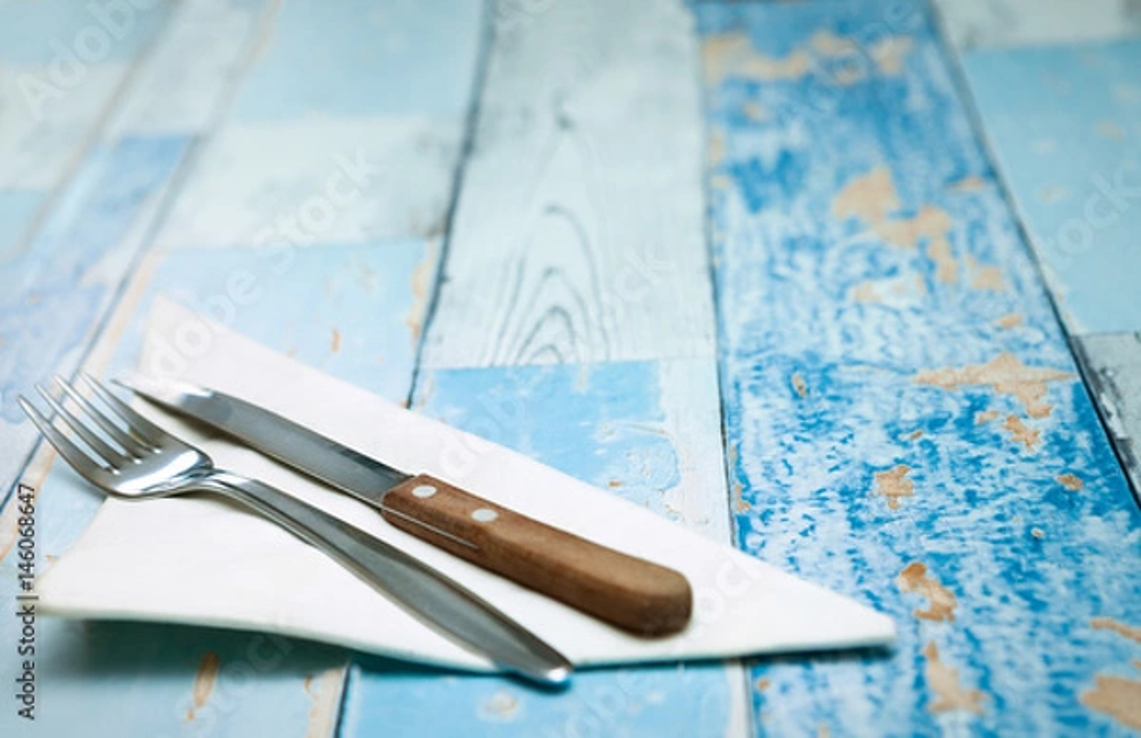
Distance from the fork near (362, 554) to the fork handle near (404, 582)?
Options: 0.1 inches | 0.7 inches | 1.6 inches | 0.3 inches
0.7 inches
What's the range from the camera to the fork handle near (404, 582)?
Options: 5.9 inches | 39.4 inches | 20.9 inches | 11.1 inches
20.9 inches
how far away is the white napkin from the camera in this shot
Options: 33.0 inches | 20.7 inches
20.7 inches
